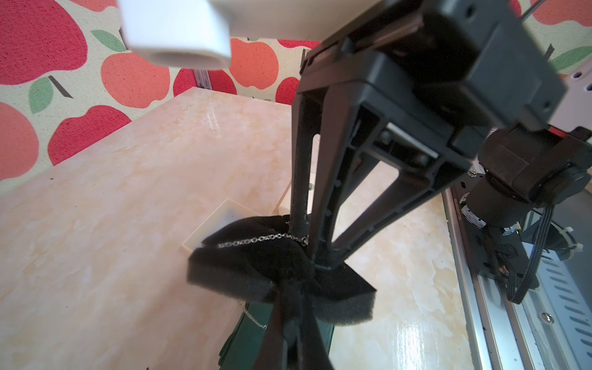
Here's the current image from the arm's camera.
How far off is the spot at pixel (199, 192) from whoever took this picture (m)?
0.361 metres
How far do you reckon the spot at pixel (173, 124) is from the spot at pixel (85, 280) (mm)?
362 millimetres
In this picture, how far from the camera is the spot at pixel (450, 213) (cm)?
33.8 centimetres
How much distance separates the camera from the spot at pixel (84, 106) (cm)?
46.0 centimetres
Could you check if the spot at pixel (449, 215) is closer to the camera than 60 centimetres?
yes
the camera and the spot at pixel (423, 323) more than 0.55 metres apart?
no
